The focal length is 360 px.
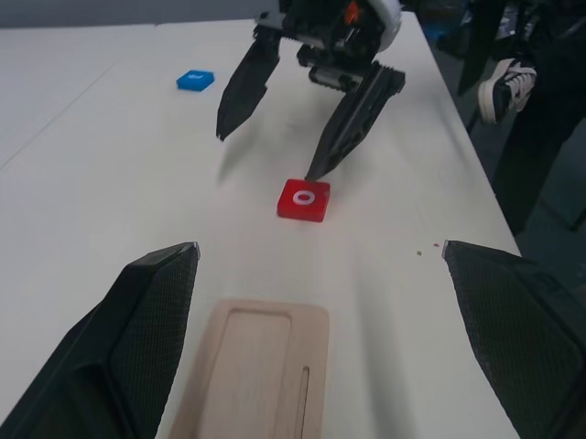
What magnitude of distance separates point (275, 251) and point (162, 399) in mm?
147

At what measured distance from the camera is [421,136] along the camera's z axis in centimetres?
30.0

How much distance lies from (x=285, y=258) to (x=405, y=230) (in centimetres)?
7.8

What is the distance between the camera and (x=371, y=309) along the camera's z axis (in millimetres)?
188

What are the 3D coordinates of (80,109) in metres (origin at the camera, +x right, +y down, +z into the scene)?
(-0.224, -0.118, 0.374)

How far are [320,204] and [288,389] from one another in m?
0.116

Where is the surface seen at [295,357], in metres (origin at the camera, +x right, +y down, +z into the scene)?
(0.001, 0.064, 0.170)

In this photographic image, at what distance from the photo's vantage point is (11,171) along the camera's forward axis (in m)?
0.302

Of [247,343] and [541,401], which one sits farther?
[247,343]

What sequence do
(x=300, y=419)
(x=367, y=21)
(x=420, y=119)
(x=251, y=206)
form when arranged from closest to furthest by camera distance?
(x=300, y=419) < (x=367, y=21) < (x=251, y=206) < (x=420, y=119)

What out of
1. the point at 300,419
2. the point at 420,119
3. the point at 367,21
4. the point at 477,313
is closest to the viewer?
the point at 477,313

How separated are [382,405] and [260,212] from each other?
0.138m

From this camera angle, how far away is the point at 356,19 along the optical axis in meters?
0.196

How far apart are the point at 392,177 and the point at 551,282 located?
0.663ft

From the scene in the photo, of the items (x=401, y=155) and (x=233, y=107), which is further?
(x=401, y=155)

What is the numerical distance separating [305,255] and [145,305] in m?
0.154

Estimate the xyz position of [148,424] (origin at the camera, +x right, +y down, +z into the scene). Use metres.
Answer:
(-0.028, 0.039, 0.068)

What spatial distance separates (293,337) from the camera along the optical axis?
6.98 inches

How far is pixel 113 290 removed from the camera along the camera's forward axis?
2.68 inches

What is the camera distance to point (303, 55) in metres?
0.233

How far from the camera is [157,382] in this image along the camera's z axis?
7.2 centimetres

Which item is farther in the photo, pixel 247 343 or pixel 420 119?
pixel 420 119

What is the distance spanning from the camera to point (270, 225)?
0.236 m
